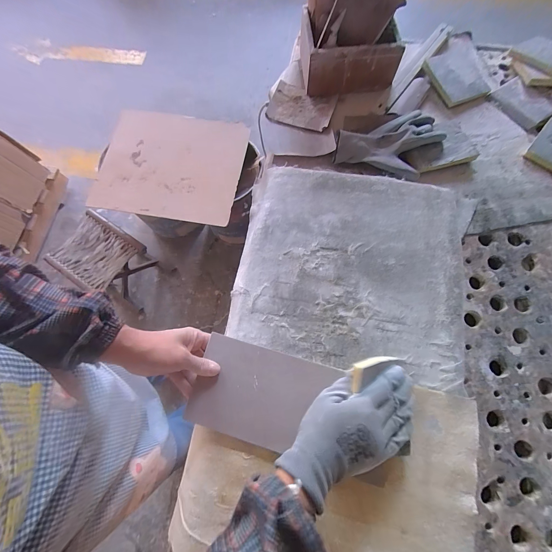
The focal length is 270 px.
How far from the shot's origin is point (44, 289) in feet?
0.989

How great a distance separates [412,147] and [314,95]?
25.3 centimetres

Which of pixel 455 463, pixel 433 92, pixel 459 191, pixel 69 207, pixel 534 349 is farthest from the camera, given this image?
pixel 69 207

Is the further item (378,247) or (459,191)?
(459,191)

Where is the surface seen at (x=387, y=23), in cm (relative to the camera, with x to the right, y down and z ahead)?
(19.5, -44.2, 47.0)

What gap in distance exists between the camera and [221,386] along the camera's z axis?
1.239 feet

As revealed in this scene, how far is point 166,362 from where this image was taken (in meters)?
0.340

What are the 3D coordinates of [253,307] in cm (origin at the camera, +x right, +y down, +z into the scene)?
(-3.5, 5.0, 42.1)

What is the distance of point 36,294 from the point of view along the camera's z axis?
28.8 centimetres

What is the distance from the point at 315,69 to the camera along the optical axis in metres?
0.540

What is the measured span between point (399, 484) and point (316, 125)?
24.78 inches

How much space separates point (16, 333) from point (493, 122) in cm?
83.5

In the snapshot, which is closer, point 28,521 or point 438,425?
point 28,521

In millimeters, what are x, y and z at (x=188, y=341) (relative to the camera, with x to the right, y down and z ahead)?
(-124, 93, 381)

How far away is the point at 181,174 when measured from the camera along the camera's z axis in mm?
1043

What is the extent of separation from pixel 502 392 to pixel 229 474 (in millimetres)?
420

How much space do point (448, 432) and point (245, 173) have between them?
1.027 metres

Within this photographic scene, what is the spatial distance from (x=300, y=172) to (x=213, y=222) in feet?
1.709

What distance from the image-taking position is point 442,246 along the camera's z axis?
43.2 cm

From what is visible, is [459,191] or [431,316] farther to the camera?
[459,191]

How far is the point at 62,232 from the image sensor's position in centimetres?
157.7

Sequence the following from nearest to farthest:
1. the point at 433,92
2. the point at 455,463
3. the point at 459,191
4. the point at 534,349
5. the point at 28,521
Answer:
the point at 28,521 < the point at 455,463 < the point at 534,349 < the point at 459,191 < the point at 433,92

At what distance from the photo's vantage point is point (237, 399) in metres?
0.373
